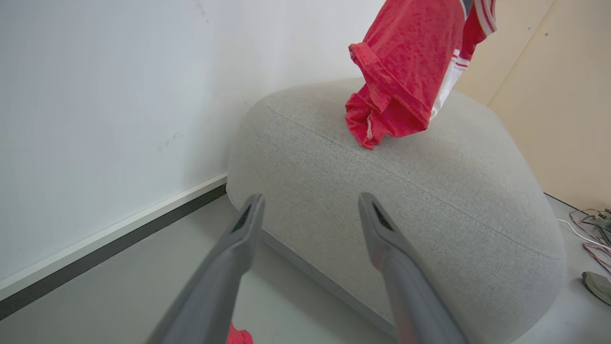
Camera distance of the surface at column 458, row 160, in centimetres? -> Depth: 34.6 cm.
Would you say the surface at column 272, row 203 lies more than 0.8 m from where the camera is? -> Nope
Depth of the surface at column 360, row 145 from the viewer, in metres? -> Around 0.344 m.
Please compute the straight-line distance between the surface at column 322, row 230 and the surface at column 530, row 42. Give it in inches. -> About 61.9 in, straight-line.
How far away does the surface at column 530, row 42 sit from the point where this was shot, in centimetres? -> 112.2 cm from the camera.
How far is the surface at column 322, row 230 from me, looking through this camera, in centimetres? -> That's 37.5 cm.
